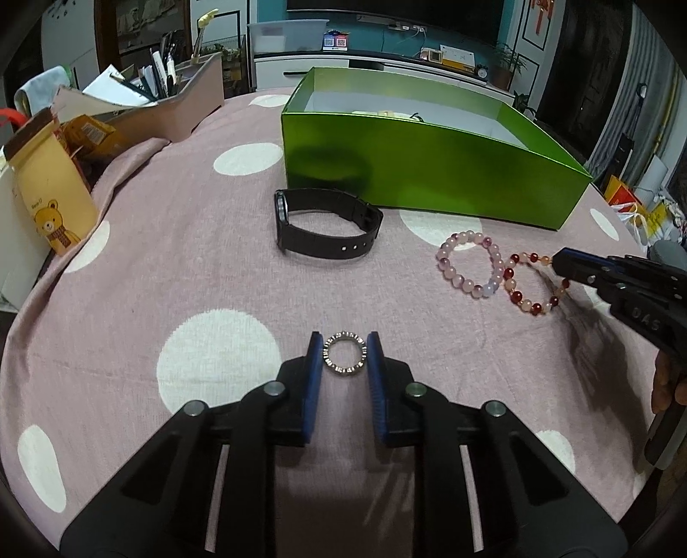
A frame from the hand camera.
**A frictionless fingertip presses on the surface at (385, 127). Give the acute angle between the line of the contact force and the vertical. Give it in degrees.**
89°

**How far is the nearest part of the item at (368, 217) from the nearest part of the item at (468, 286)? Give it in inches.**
1.7 inches

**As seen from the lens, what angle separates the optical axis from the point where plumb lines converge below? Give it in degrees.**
36°

